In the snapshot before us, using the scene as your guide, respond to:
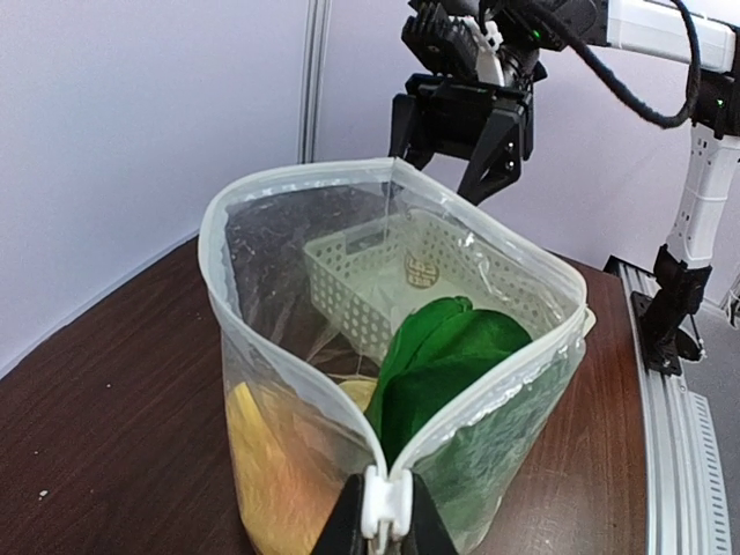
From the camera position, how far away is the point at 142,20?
0.357 meters

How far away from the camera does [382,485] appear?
8.1 centimetres

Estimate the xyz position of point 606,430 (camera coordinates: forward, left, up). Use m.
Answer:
(0.373, -0.258, -0.161)

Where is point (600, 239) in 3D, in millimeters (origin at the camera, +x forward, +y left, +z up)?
(702, -449, 101)

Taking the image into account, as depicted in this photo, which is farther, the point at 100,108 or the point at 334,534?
the point at 100,108

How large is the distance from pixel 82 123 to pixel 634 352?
807 millimetres

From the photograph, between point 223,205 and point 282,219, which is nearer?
point 223,205

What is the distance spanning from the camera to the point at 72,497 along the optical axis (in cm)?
23.4

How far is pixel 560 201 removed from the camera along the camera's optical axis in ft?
2.293

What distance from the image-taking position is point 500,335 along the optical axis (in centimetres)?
15.4

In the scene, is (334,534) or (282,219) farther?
(282,219)

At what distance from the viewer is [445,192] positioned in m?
0.202

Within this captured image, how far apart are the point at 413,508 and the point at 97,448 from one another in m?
0.357

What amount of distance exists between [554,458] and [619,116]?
0.597 metres

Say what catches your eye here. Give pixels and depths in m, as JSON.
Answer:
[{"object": "white zipper strip", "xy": [385, 505], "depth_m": 0.077}]

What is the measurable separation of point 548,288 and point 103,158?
1.711 feet

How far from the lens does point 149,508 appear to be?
0.251m

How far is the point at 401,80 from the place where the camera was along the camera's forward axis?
2.283 ft
